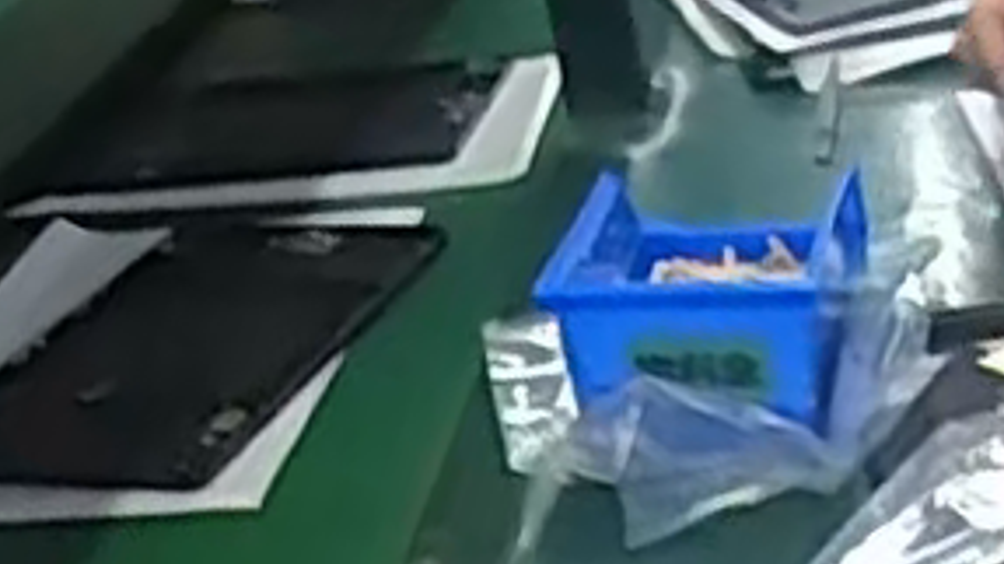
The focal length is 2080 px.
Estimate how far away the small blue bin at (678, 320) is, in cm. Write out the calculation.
Endpoints: (531, 295), (849, 295)
Actual size ~ 12.8 cm
Size in pixels = 849 - 531 = 318 px
Depth = focal length * actual size / size in pixels = 2080 * 12.8 / 318 = 83.7 cm
